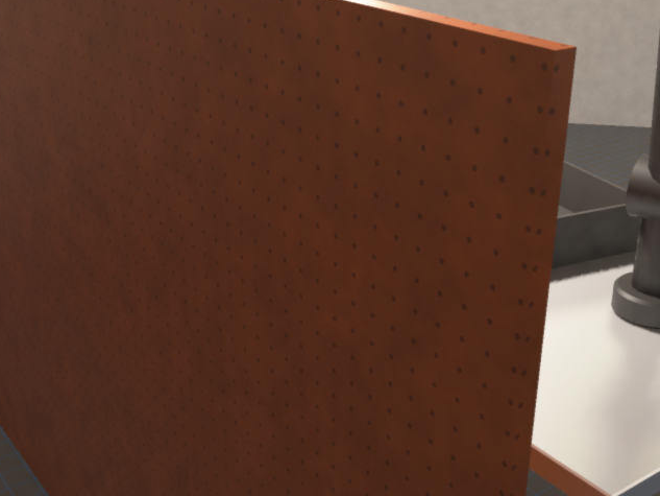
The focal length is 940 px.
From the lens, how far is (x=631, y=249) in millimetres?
1333

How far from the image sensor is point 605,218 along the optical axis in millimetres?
1289

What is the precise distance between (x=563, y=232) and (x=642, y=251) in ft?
0.516

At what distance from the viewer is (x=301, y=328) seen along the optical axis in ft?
3.020

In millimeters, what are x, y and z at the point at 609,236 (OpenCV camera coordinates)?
(392, -16, 1305)

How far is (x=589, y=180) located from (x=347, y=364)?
2.297 ft

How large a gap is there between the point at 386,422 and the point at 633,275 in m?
0.469

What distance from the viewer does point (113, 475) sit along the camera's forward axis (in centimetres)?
154.4

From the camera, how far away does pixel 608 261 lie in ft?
4.278

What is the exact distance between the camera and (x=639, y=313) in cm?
112.3

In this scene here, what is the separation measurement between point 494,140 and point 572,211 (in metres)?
0.867

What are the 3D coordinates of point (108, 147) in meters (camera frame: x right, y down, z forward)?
(-0.286, -0.130, 1.224)

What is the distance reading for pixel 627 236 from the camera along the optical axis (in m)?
1.320

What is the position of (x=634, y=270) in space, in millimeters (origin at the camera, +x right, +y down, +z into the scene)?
(375, 28, 1145)

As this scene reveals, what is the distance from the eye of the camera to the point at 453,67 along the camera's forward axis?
65.8 cm

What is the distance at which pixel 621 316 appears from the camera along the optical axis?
1144 mm

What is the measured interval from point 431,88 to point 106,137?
0.650 m
